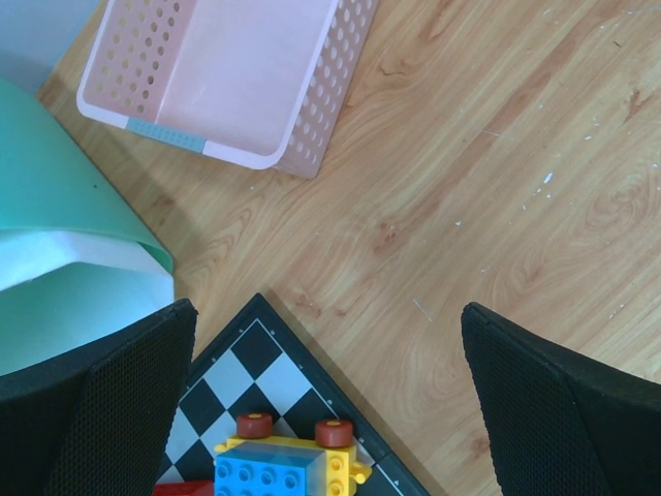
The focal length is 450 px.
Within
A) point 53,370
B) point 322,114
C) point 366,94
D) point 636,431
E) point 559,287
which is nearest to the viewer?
point 636,431

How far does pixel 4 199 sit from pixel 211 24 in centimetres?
26.2

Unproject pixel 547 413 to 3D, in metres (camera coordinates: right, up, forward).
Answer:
(0.044, -0.034, 0.089)

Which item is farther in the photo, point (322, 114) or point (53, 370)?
point (322, 114)

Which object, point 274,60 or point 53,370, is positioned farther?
point 274,60

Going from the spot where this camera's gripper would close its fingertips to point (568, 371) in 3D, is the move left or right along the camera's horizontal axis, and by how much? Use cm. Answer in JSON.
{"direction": "right", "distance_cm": 4.8}

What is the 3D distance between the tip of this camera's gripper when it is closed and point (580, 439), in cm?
8.6

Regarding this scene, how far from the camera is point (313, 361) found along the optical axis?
344mm

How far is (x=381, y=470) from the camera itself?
315mm

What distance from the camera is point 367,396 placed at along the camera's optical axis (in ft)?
1.138

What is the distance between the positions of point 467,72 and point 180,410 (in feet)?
1.196

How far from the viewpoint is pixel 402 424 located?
335 millimetres

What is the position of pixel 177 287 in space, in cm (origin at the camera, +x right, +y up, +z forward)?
(-14.5, -3.8, 41.9)

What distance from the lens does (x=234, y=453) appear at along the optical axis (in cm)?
29.3

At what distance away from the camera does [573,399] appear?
80mm

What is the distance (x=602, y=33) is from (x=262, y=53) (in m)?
0.278

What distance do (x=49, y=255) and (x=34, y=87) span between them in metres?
0.351

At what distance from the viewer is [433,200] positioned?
347 mm

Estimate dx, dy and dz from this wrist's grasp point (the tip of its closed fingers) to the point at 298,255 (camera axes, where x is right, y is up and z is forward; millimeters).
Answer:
(-26, 13, 231)

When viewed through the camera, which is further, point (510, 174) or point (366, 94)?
point (366, 94)

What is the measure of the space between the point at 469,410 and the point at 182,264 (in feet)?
0.918

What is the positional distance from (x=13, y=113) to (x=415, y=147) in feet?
1.142

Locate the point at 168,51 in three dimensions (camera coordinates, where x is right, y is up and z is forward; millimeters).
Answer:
(-159, 193, 437)

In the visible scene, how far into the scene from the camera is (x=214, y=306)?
0.403m

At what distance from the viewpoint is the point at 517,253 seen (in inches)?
12.67

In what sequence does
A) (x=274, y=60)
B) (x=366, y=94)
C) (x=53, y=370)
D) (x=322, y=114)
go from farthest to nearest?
1. (x=274, y=60)
2. (x=366, y=94)
3. (x=322, y=114)
4. (x=53, y=370)

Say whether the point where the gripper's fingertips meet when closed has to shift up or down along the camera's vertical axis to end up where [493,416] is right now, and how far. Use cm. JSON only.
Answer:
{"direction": "down", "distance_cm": 2.6}
